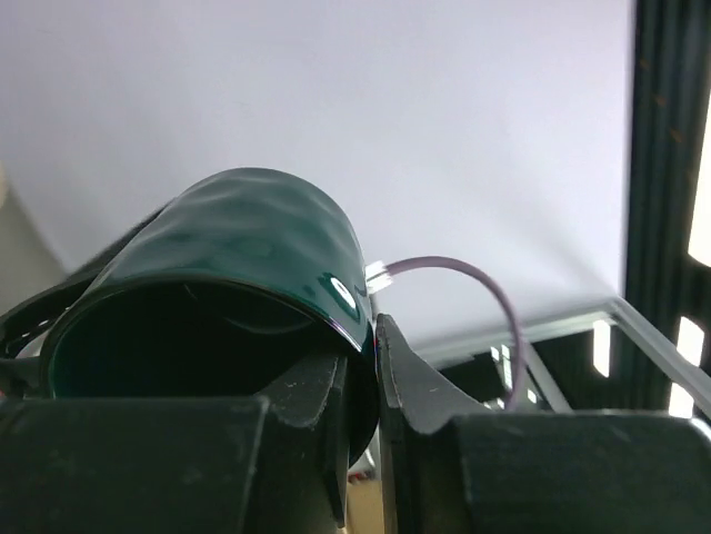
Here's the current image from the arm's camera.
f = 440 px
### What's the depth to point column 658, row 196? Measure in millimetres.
2307 mm.

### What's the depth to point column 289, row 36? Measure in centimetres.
61.1 cm.

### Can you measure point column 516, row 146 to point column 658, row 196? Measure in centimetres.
211.5 cm.

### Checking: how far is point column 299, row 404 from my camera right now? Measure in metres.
0.075 m.

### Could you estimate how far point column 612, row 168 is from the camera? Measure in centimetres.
70.8 cm.

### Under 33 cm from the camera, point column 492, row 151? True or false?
False.

